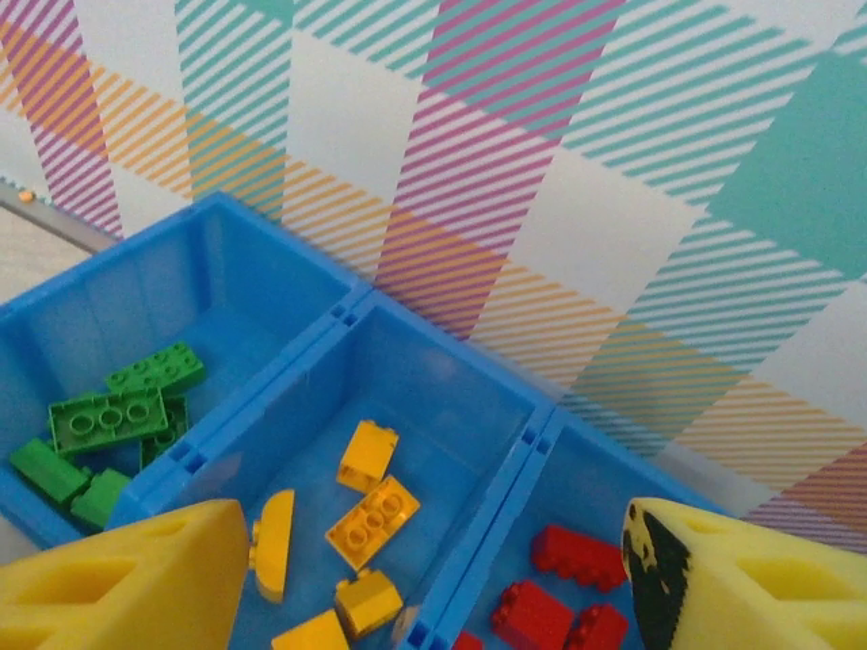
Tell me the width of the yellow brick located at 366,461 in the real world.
0.030 meters
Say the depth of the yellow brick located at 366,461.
0.384 meters
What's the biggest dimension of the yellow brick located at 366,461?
0.049 meters
